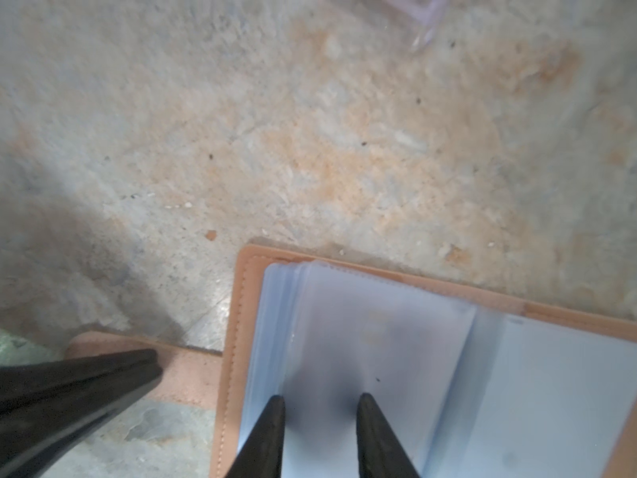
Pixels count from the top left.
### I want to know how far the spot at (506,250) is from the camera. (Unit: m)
About 0.097 m from the camera.

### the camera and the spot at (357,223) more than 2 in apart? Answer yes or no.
yes

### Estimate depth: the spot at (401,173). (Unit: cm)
Maybe 9.5 cm.

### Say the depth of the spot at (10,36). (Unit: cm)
Its depth is about 9.0 cm.

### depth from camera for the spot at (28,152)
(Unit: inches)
About 3.7 in from the camera.

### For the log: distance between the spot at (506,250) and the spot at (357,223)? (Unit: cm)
~5.5 cm

